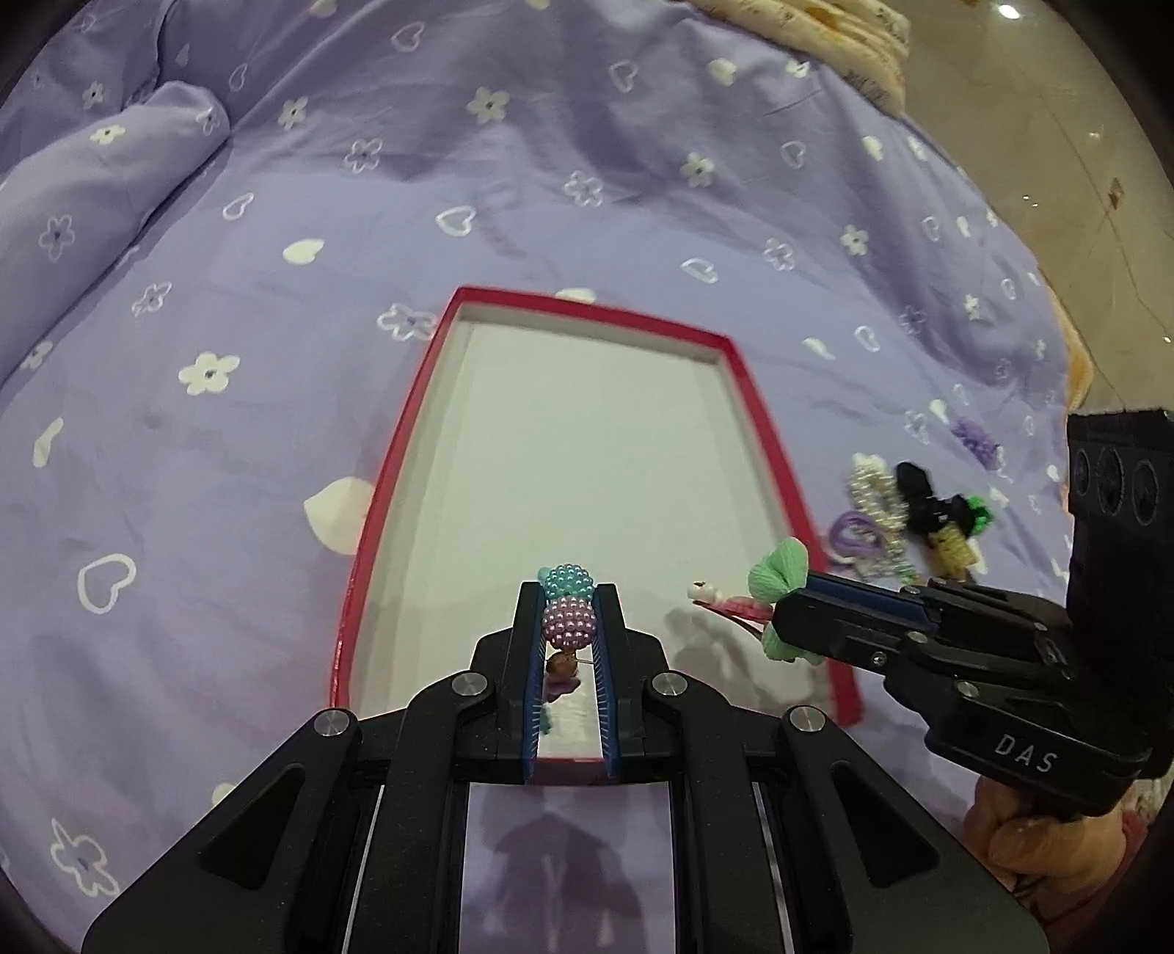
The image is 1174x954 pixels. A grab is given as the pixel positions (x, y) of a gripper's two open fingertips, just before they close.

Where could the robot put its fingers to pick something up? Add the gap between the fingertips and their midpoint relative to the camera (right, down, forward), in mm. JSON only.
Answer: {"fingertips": [[845, 508], [859, 555]], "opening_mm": 36, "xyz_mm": [181, 30, 246]}

